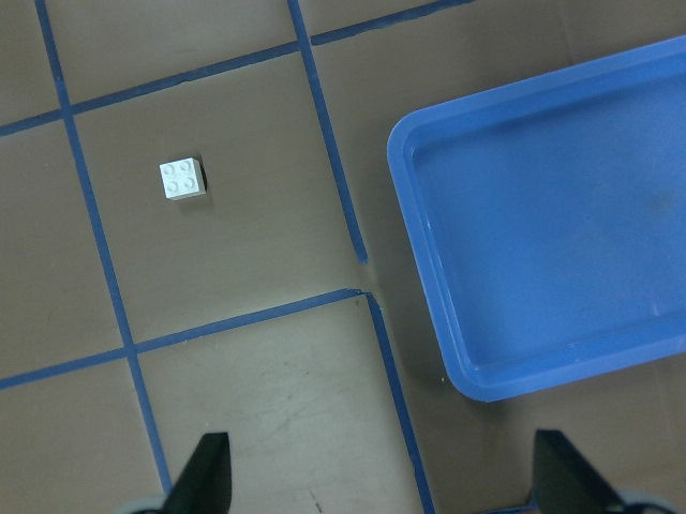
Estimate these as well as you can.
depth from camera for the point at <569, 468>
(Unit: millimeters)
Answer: 122
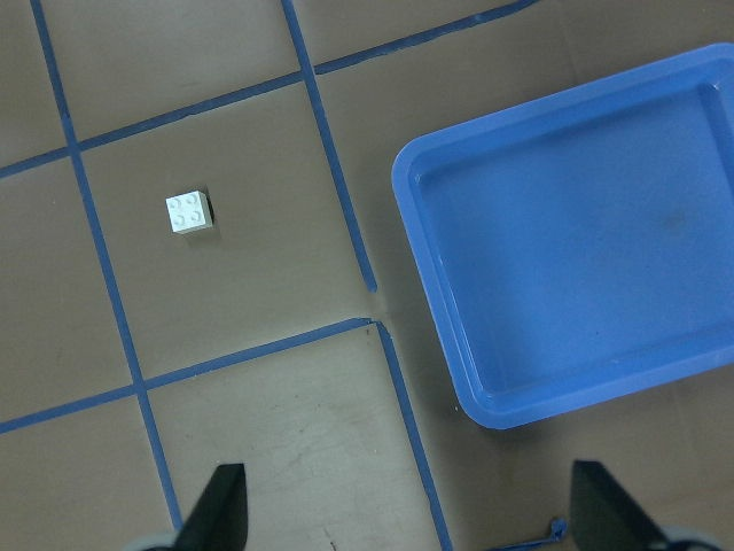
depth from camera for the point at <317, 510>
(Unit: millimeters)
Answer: 500
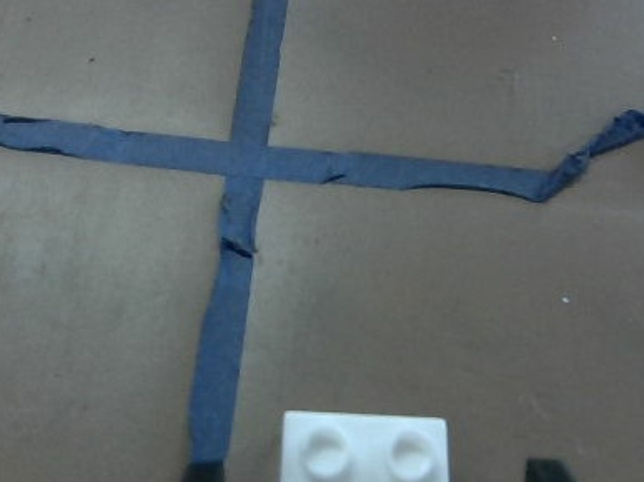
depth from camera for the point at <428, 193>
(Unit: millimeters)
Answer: 198
